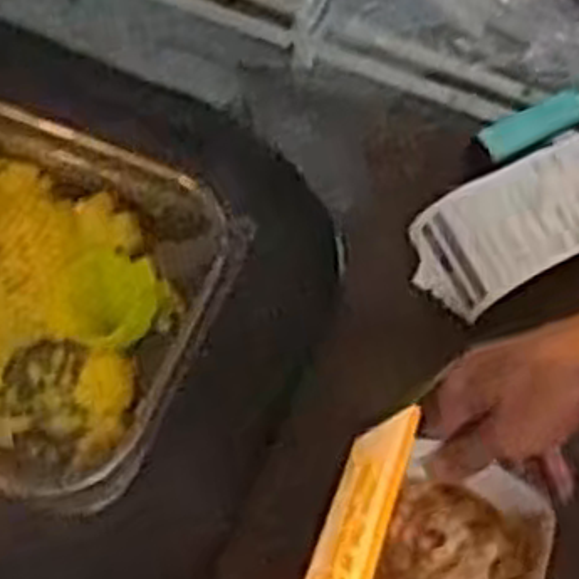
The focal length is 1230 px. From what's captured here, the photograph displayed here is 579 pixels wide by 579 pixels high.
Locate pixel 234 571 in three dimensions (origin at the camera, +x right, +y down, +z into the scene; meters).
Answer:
(-0.031, 0.162, 0.724)

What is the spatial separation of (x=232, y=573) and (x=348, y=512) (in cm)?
14.6

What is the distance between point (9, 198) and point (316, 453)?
249 millimetres

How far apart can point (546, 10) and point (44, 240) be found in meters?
0.359

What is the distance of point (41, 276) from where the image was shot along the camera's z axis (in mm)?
766

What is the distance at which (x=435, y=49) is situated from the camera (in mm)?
846

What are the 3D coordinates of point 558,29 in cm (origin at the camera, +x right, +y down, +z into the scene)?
(18.0, -17.4, 81.0)

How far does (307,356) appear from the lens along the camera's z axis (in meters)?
0.767

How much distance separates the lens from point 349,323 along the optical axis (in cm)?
77.5

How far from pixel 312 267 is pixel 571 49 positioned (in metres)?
0.230

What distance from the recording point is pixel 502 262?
75.5 centimetres

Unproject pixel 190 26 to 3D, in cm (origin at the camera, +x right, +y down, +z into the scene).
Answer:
(-7.0, -18.6, 86.9)

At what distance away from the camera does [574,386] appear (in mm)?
616

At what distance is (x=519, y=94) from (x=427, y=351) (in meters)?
0.197

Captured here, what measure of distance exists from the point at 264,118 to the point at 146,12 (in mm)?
127

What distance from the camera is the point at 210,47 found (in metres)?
0.860

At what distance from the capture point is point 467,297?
763mm

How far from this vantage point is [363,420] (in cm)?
75.5
